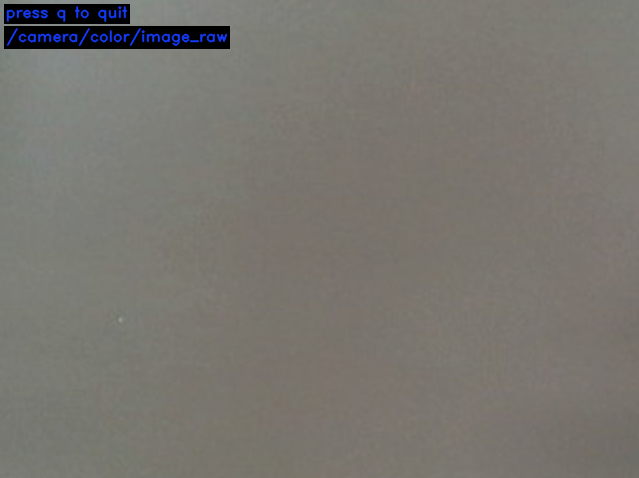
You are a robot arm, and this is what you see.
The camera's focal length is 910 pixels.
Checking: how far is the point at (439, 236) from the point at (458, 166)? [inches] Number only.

1.9

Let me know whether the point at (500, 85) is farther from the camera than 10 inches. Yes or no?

Yes

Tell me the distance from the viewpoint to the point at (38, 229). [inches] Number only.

24.5

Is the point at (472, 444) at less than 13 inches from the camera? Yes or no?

No

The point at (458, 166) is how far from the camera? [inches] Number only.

22.8

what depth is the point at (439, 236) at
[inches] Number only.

23.2

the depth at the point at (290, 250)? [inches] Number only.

23.8

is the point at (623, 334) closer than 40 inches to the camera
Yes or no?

Yes

